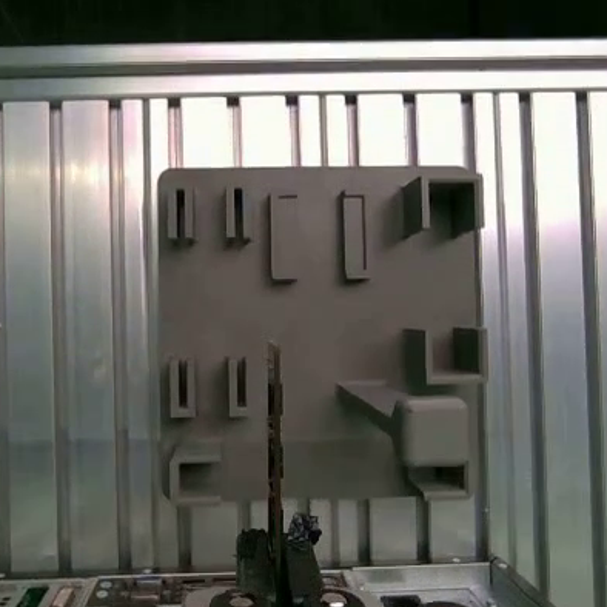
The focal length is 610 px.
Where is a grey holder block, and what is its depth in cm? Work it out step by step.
Pixel: (449, 362)
Opposite edges: (404, 357), (486, 357)
Size in the image = 486 − 404 = 82 px
Physical size ≈ 5.0 cm
Distance = focal length × physical size ÷ size in the image = 610 × 5.0 ÷ 82 = 37.2 cm
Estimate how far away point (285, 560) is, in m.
0.134
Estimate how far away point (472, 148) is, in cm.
41.1
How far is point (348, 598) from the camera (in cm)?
11.1
